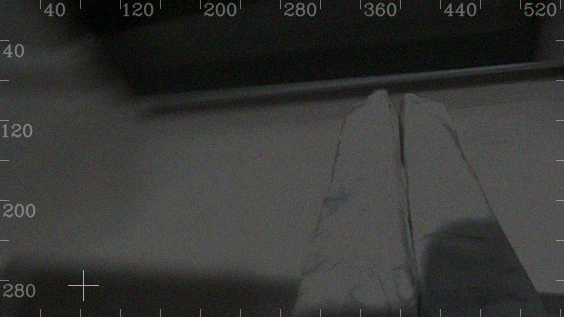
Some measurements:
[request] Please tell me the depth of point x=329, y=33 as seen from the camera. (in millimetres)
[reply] 436 mm from the camera.
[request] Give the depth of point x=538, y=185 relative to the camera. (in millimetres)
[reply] Somewhere near 422 mm.
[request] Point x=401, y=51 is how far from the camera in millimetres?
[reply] 446 mm, roughly.
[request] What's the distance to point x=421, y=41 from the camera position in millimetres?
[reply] Estimated at 437 mm.
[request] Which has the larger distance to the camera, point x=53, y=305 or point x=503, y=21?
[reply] That would be point x=53, y=305.
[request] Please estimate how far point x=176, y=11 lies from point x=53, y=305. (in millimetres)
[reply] I get 272 mm.
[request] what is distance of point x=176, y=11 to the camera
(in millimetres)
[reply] Roughly 428 mm from the viewpoint.
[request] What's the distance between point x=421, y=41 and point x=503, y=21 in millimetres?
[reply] Just about 65 mm.
